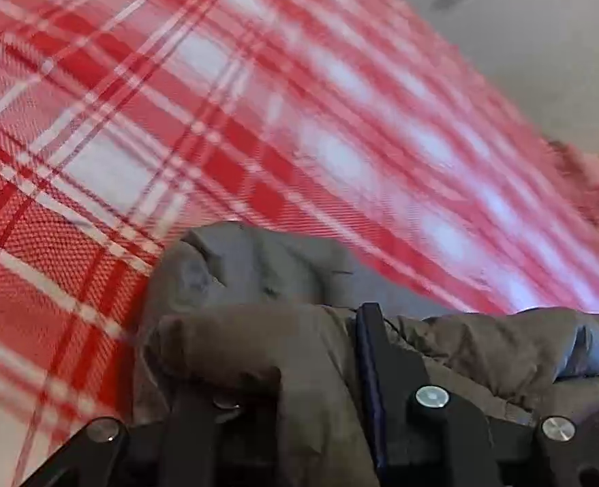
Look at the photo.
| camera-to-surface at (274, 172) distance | 28.2 cm |
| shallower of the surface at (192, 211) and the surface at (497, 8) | The surface at (192, 211) |
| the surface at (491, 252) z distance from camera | 45.1 cm |
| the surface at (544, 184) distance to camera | 82.8 cm |
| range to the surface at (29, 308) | 14.4 cm |
